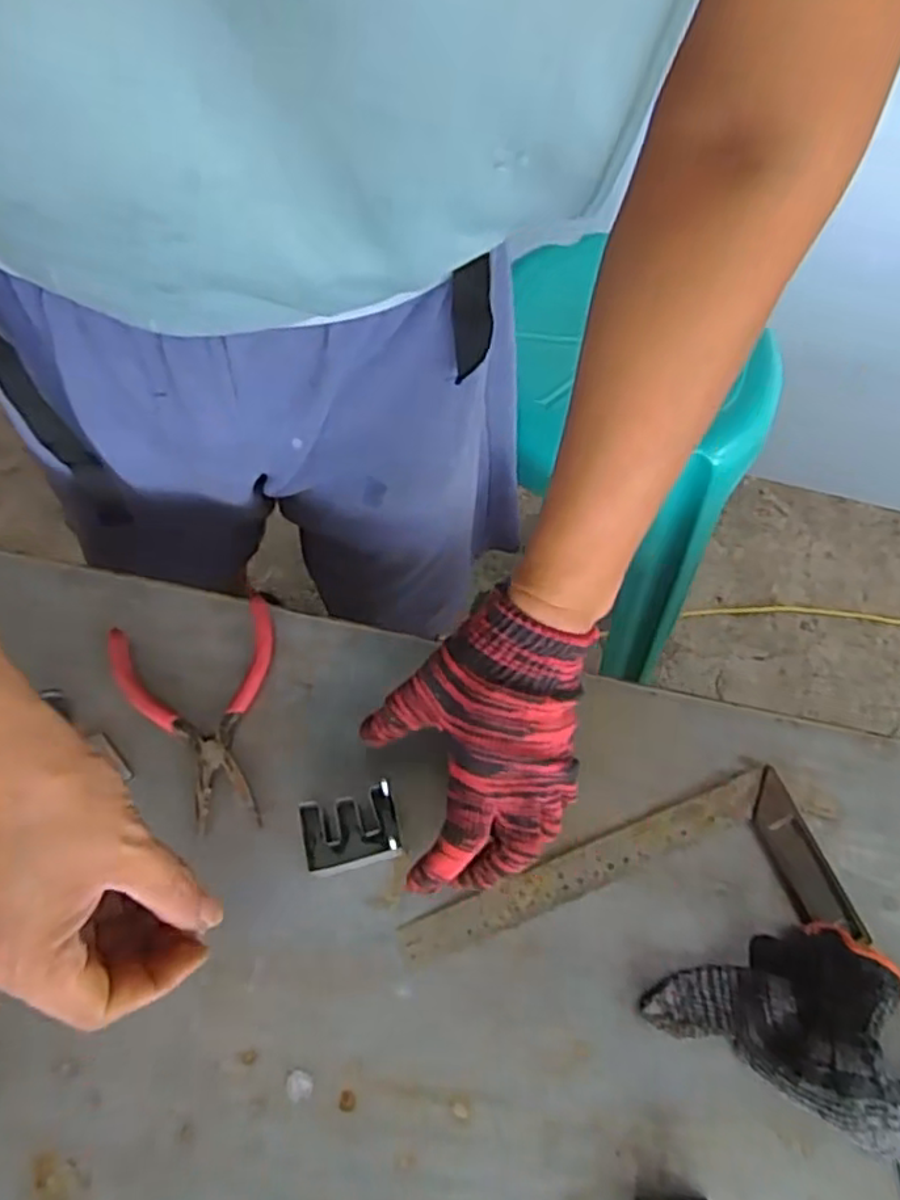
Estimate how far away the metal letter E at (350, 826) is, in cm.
45.9
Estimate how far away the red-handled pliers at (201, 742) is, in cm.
48.9
